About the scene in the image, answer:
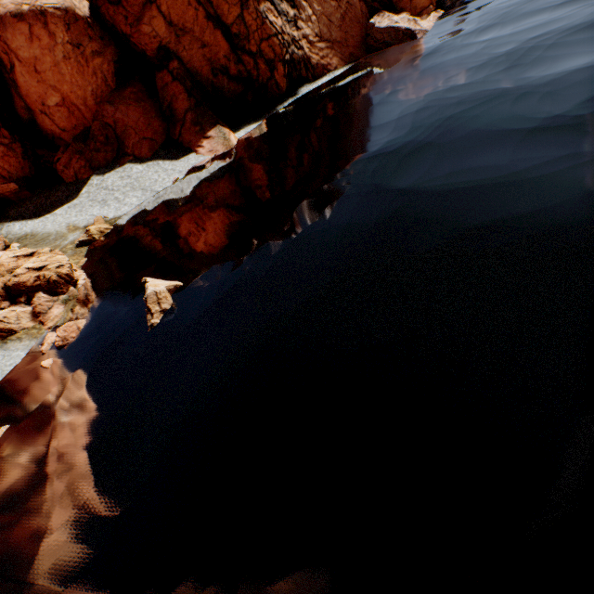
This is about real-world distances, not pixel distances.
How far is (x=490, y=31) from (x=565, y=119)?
1838cm

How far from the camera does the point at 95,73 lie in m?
28.1

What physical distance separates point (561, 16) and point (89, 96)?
3910 centimetres

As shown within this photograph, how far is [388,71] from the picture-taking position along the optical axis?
25719 mm

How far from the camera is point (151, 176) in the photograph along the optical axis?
87.0 ft

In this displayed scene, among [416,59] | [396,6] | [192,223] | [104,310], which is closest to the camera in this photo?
[104,310]

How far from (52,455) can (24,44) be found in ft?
120

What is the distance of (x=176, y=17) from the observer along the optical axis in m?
26.7

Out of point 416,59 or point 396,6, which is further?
point 396,6

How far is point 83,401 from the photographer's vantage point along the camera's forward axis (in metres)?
10.8

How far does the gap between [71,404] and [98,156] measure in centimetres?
2665

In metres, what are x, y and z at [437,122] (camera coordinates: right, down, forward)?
(7.55, -9.35, 15.95)

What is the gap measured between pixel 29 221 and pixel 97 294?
65.4 feet

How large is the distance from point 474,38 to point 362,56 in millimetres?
12690

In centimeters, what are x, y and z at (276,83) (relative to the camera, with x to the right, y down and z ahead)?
(-214, -2187, 3050)

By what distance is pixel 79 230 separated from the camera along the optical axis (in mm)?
23891

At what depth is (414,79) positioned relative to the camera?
22.0 m

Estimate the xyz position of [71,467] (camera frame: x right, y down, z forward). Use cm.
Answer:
(-686, 517, 902)

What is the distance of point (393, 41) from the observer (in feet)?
102

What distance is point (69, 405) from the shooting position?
1095cm

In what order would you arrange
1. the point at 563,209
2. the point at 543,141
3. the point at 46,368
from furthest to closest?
the point at 46,368
the point at 543,141
the point at 563,209

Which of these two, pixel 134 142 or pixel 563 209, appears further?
pixel 134 142
